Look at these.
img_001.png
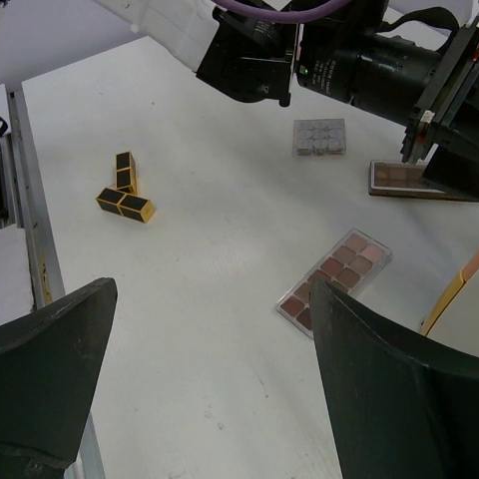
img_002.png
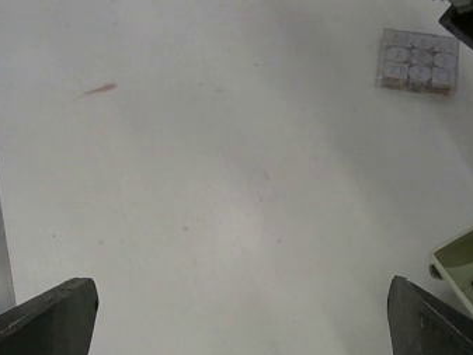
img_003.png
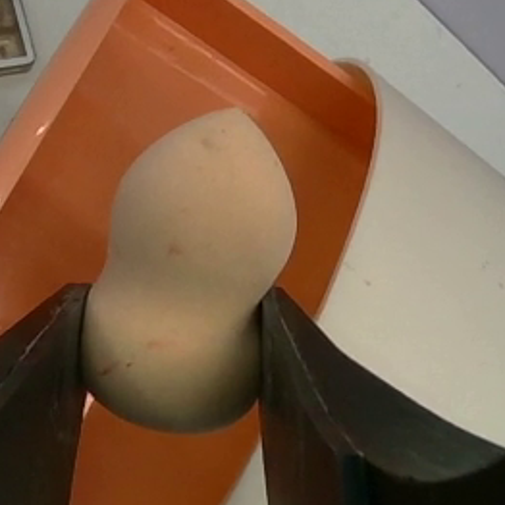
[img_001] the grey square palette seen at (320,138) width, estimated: 6.8 centimetres
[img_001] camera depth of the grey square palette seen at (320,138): 53.0 centimetres
